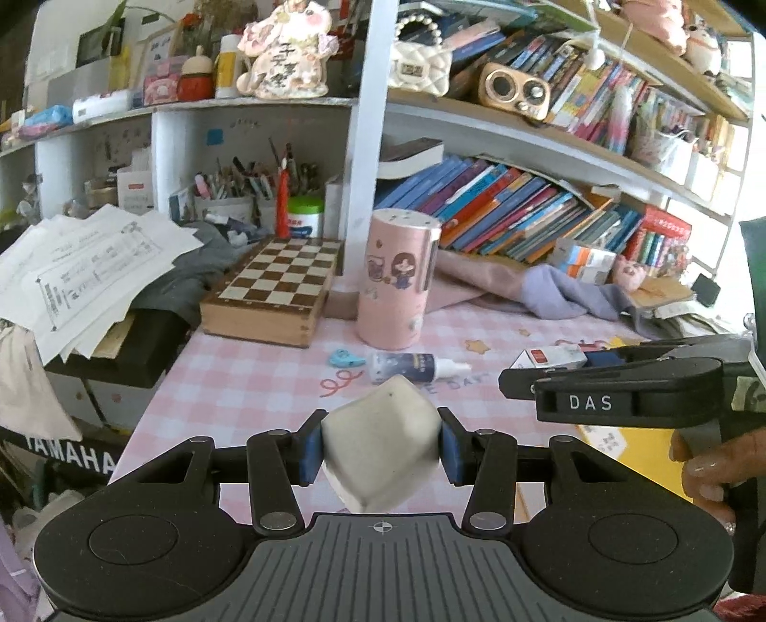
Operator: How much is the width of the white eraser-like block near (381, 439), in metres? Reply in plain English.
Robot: The breadth of the white eraser-like block near (381, 439) is about 0.047 metres.
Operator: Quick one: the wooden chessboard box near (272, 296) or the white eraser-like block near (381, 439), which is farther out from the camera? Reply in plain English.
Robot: Checking the white eraser-like block near (381, 439) against the wooden chessboard box near (272, 296), the farther from the camera turns out to be the wooden chessboard box.
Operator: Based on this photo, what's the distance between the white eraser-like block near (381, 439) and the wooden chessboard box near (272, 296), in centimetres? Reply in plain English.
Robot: The distance separating the white eraser-like block near (381, 439) and the wooden chessboard box near (272, 296) is roughly 35.4 centimetres.
